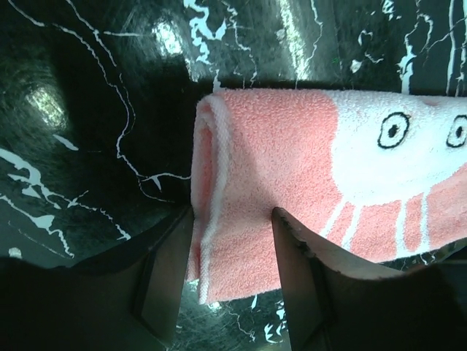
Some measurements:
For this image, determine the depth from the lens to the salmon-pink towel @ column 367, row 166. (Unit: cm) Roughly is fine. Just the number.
15
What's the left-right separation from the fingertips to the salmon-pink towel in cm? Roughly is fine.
right by 7
